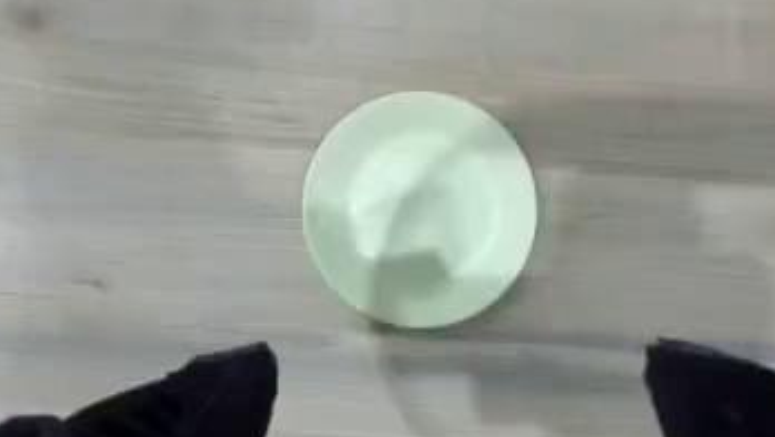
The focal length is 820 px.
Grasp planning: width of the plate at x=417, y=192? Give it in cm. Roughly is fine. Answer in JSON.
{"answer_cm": 11}
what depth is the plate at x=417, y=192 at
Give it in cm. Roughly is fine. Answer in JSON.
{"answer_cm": 40}
